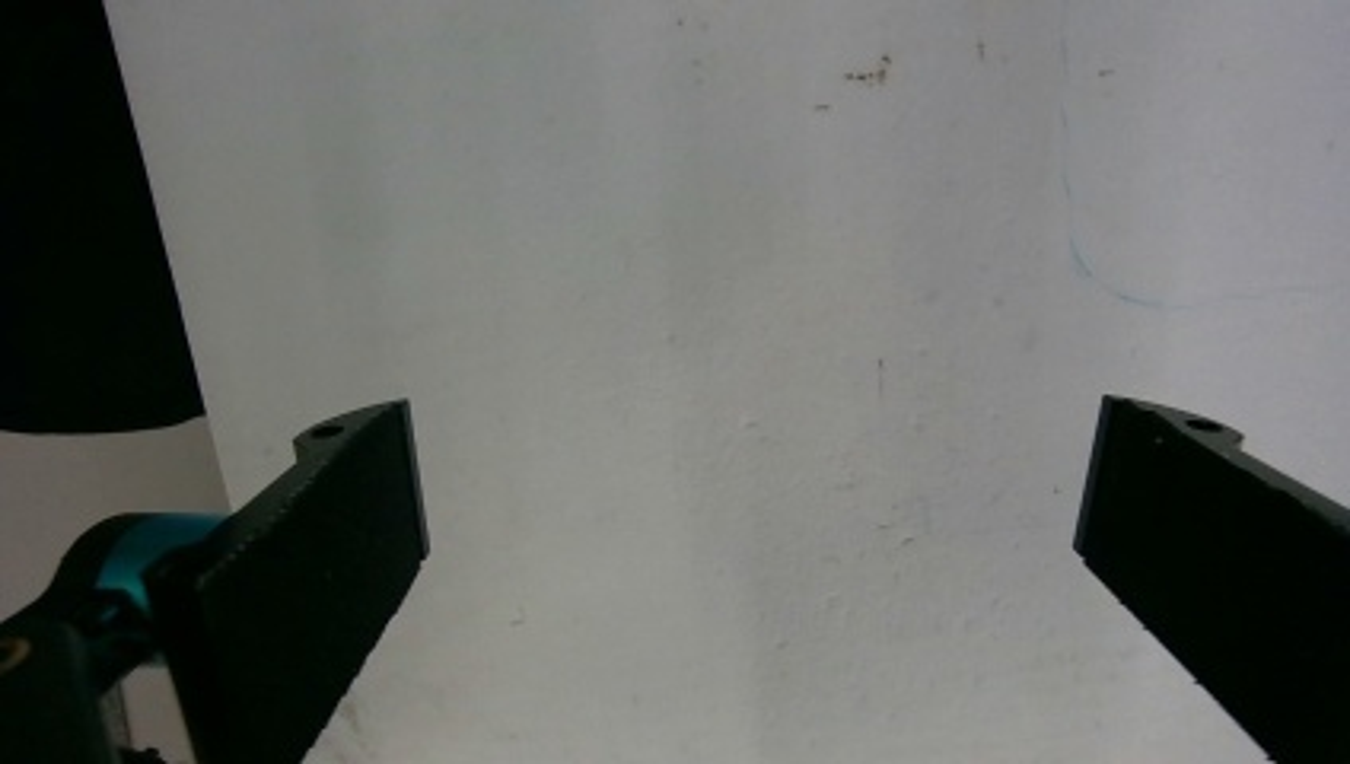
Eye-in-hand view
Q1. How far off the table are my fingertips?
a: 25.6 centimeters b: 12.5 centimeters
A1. b

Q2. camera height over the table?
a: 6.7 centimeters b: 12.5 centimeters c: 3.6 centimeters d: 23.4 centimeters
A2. d

